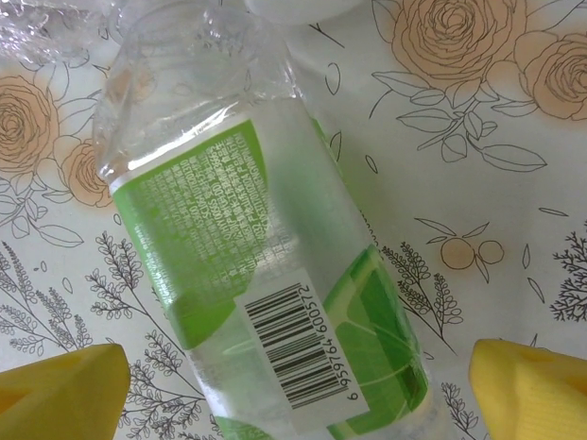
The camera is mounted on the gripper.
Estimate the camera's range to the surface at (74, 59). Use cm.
14.2 centimeters
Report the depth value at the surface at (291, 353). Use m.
0.078 meters
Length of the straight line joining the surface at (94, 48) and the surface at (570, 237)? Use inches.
7.2 inches
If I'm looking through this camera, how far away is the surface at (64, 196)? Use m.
0.149 meters
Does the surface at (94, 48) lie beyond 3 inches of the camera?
Yes
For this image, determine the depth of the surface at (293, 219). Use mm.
78 millimeters
